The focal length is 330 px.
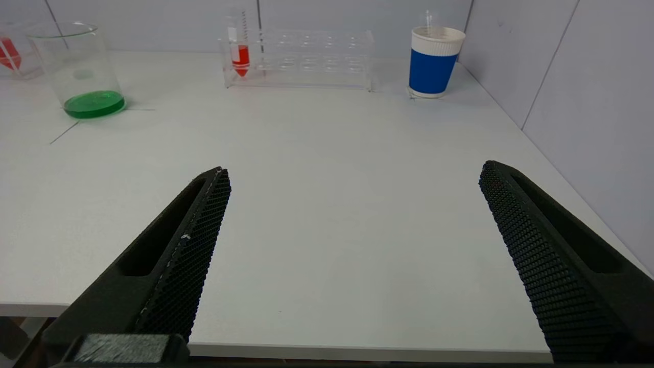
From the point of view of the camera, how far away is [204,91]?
1.718 feet

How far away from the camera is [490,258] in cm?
27.7

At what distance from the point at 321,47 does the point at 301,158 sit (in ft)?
1.206

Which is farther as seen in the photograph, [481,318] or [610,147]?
[610,147]

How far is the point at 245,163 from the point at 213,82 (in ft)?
0.835

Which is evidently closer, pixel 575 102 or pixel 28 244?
pixel 28 244

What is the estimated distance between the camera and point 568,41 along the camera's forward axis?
1.207 ft

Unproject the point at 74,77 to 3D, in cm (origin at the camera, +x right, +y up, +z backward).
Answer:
(-31.4, 13.7, -40.7)

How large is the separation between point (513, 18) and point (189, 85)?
1.653 ft

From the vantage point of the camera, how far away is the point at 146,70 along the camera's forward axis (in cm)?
58.8

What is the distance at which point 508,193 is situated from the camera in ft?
0.349

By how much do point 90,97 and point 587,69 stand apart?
0.583 meters

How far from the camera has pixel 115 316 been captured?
0.216ft

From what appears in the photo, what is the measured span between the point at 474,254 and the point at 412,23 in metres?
0.516

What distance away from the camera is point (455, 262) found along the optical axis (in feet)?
0.893

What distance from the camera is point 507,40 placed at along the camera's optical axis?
494 millimetres

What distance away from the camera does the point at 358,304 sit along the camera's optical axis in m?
0.240

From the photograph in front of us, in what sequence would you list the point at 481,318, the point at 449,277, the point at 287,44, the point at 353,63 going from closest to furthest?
the point at 481,318 → the point at 449,277 → the point at 353,63 → the point at 287,44

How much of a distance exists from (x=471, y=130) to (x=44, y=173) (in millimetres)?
509

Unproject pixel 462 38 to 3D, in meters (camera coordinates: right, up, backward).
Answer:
(0.188, 0.214, -0.470)

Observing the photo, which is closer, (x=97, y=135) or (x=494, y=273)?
(x=494, y=273)

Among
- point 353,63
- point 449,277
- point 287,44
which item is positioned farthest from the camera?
point 287,44

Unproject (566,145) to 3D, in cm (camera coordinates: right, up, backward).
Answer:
(26.5, 4.7, -36.8)
